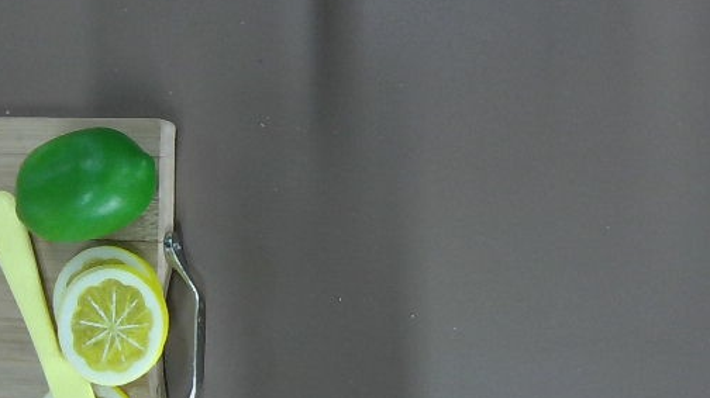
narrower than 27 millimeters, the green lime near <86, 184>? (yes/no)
no
